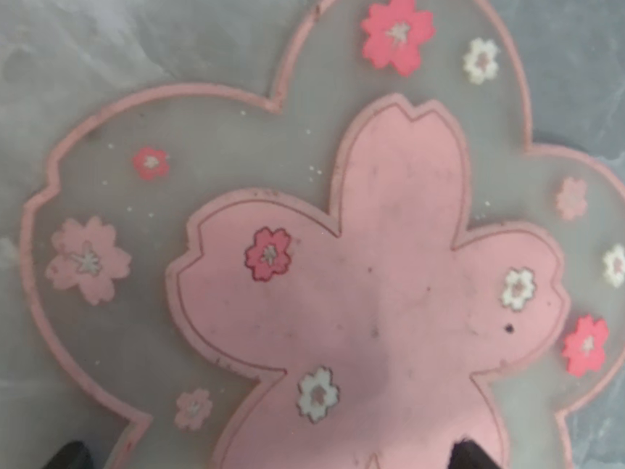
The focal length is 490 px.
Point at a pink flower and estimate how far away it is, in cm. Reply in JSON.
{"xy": [399, 27], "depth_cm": 11.3}
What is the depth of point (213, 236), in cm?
10.3
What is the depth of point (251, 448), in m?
0.107
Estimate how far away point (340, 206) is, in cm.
11.0
